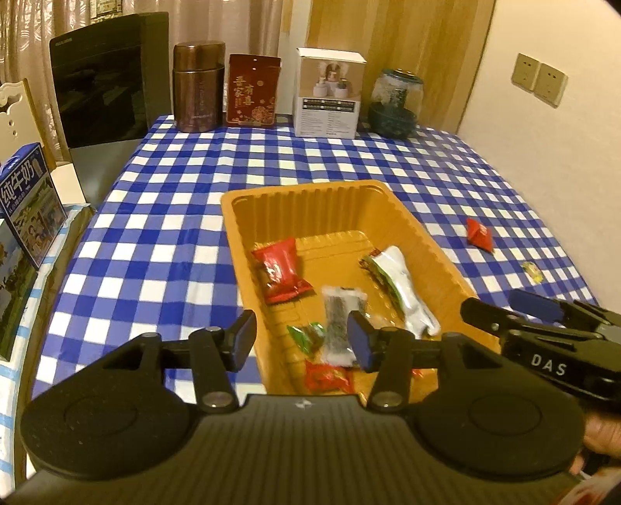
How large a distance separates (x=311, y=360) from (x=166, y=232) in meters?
0.242

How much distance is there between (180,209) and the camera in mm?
382

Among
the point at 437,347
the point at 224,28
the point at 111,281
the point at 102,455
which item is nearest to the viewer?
the point at 102,455

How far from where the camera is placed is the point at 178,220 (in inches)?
14.38

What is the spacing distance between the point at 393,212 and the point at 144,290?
307 millimetres

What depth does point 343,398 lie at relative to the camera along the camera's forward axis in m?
0.061

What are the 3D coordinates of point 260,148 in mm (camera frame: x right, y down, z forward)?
(-81, -188, 537)

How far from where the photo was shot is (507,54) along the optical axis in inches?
19.52

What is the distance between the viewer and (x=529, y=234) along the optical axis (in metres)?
0.453

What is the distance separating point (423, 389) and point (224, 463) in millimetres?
254

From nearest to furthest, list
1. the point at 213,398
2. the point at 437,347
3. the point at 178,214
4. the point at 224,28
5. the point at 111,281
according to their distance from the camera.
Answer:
the point at 213,398 < the point at 437,347 < the point at 111,281 < the point at 178,214 < the point at 224,28

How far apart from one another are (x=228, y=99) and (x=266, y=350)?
53.7cm

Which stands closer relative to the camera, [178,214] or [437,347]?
[437,347]

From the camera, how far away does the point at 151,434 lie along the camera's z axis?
4.4 cm

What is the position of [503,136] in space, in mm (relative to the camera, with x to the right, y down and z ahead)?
(535, -290, 591)

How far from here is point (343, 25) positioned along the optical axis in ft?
1.740

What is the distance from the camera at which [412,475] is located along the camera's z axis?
37mm

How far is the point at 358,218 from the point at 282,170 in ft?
0.576

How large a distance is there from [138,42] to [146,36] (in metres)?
0.044

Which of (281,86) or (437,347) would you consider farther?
(281,86)

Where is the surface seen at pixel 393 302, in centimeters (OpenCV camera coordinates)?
(10.1, 6.2, 30.5)

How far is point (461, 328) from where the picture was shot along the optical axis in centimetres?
25.2

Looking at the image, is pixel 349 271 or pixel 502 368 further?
pixel 349 271
